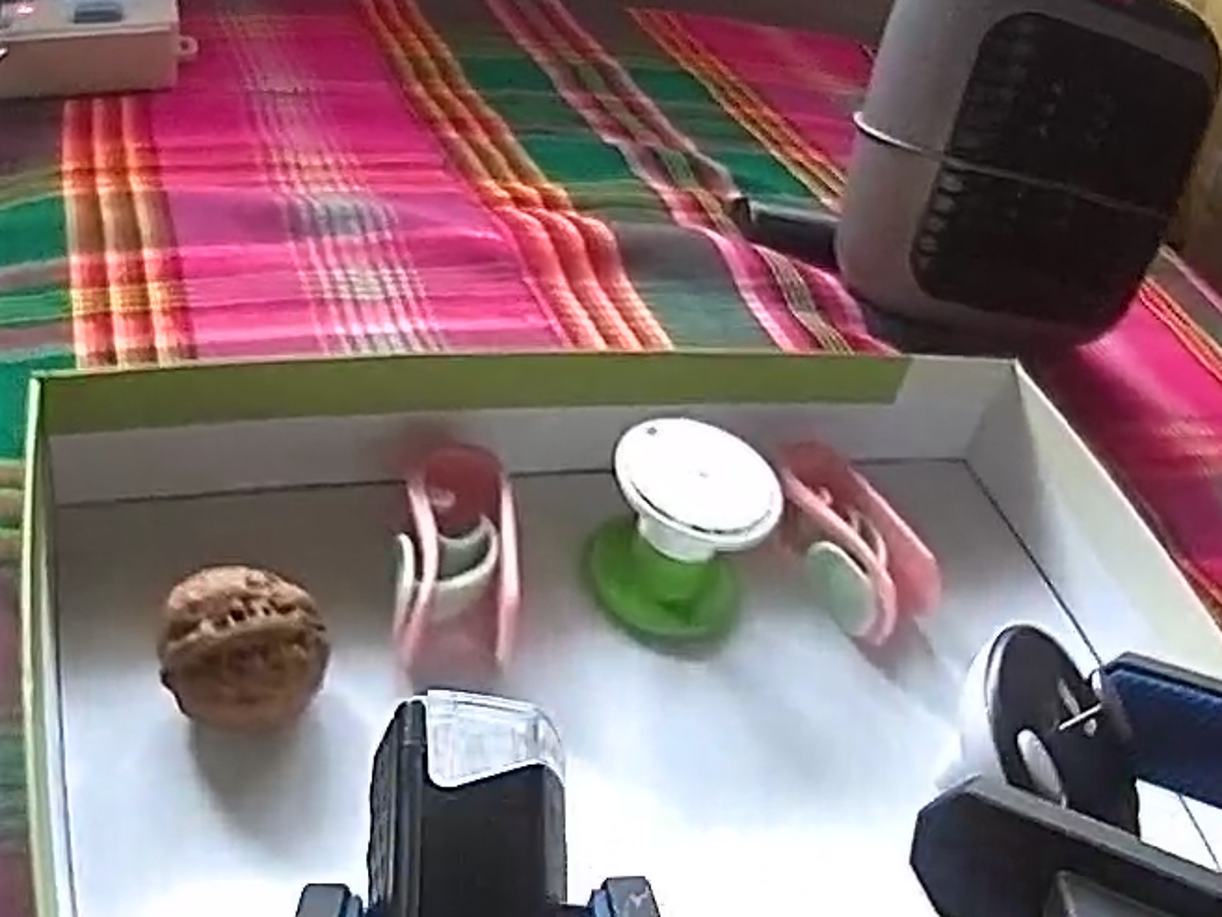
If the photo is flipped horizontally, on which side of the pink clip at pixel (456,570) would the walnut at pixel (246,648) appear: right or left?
Right.
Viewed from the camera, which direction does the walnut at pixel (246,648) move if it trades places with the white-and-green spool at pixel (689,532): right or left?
Right.
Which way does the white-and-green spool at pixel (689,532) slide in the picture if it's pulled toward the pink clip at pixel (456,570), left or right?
Left.
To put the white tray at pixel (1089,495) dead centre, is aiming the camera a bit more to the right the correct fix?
Yes.
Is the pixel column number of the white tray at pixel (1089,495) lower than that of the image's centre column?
No.
